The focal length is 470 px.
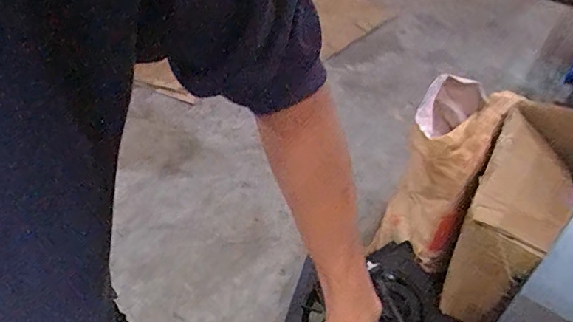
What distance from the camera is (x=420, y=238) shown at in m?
1.227

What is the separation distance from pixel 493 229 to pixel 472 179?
0.603 ft

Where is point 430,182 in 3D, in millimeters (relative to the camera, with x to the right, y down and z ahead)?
(331, 50, 1090)

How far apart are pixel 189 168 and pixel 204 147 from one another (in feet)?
0.340

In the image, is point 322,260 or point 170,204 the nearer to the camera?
point 322,260

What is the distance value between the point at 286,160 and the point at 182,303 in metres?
1.103

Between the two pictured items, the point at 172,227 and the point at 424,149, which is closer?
the point at 424,149

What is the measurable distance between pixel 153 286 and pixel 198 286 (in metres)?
0.137

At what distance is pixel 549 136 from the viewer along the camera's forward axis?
1.141m

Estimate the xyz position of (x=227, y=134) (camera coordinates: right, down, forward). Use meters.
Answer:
(-0.220, -0.097, 1.744)

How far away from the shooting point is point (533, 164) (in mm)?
961

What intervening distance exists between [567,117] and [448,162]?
0.870 ft

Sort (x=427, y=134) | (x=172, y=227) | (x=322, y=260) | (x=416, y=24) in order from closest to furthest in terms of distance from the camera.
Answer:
(x=322, y=260) → (x=427, y=134) → (x=172, y=227) → (x=416, y=24)

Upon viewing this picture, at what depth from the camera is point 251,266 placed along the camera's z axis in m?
1.387

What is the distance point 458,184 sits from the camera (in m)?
1.047

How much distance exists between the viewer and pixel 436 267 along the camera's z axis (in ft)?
4.004

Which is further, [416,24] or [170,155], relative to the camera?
[416,24]

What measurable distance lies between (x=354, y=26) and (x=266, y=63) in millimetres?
1963

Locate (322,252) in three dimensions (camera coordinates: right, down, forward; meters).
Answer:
(0.030, 0.077, 0.393)

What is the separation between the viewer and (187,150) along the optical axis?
68.80 inches

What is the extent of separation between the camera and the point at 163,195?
1631mm

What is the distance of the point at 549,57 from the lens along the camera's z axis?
2.038 m

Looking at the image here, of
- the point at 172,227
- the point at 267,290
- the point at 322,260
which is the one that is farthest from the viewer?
the point at 172,227
